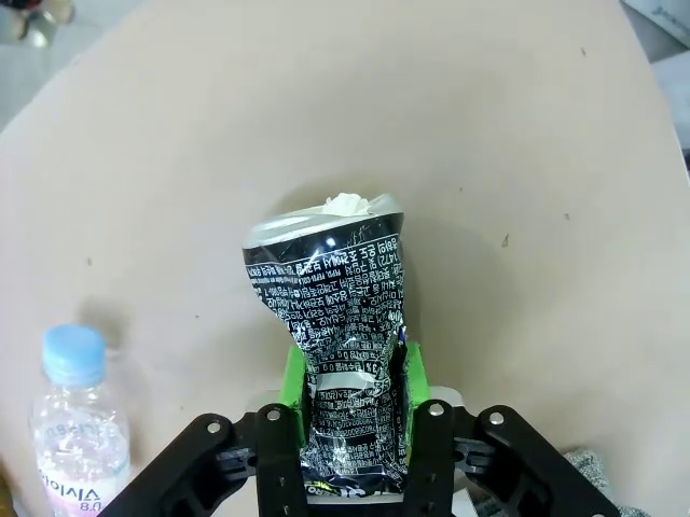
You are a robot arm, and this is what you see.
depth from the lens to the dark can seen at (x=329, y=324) Roughly 11.9 cm from the viewpoint.
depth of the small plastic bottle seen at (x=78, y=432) Roughly 14.1 cm from the viewpoint.
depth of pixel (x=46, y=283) Roughly 16.7 cm from the viewpoint.
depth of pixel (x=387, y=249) Roughly 11.9 cm from the viewpoint.
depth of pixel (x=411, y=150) Roughly 15.7 cm from the viewpoint.
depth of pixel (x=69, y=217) Roughly 16.1 cm from the viewpoint.
